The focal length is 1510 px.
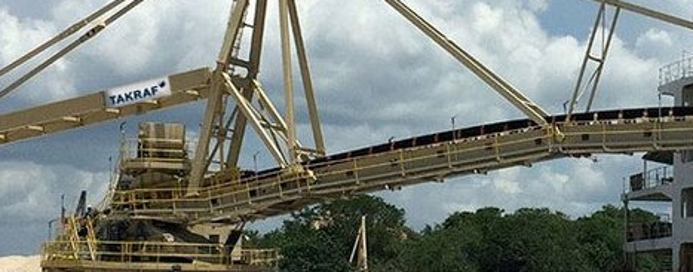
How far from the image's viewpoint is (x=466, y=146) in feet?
118

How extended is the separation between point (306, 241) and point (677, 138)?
4199 cm

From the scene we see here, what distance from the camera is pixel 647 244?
45.6 m

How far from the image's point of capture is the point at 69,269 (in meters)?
50.7

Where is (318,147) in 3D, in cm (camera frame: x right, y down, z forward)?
(-78, 34, 4320)

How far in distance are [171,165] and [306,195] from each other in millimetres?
9488

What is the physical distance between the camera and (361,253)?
241ft

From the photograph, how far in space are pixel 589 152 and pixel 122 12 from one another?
747 inches

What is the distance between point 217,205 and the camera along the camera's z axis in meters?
46.1

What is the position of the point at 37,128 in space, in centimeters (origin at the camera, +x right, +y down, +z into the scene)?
(-942, -22, 4810)

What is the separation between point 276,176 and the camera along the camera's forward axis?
4322 cm

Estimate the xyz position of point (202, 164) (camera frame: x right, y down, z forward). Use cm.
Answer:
(-435, 87, 4706)

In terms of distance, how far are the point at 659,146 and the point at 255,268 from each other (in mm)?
19423

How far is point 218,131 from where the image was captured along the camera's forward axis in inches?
1911

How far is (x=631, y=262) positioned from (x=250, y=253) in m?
12.4

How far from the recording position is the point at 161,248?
48865mm

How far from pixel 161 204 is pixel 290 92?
792cm

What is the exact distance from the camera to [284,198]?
43.0m
